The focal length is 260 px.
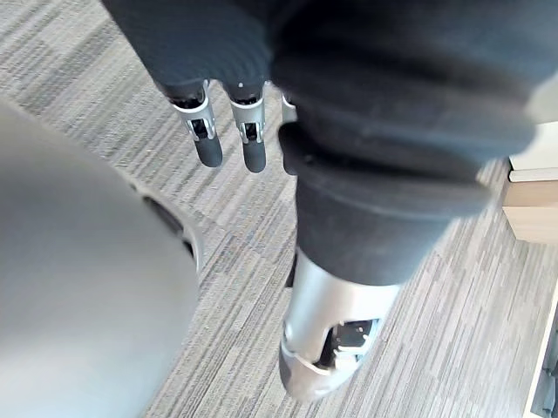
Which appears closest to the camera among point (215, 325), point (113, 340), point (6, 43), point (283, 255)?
point (113, 340)

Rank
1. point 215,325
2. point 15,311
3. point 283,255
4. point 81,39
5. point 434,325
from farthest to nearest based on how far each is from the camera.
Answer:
point 434,325 → point 283,255 → point 215,325 → point 81,39 → point 15,311

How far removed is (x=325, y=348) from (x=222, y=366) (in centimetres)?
64.7

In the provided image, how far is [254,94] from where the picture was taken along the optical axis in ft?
0.454

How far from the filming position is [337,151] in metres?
0.053

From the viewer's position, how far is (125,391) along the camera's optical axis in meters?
0.141

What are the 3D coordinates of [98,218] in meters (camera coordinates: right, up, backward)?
(-0.096, -0.001, -0.135)

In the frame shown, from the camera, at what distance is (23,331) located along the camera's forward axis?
10.4 centimetres

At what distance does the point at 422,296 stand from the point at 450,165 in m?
1.314

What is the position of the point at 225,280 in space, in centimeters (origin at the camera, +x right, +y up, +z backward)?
(-14.7, -15.3, -63.1)

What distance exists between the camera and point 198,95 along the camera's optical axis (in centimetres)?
13.9

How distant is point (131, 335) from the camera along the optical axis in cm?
13.9

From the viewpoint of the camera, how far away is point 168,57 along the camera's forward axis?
64 millimetres

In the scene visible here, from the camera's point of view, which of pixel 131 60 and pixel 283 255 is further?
pixel 283 255

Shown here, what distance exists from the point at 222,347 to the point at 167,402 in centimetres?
15.1

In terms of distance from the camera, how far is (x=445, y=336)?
4.385 ft

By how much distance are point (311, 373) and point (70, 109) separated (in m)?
0.556

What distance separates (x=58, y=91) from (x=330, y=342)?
574 mm

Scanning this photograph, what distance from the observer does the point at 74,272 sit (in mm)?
120

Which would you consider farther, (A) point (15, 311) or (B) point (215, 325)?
(B) point (215, 325)

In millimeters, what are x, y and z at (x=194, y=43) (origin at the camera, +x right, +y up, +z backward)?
(-20, 38, -58)

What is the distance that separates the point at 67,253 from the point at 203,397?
655 millimetres
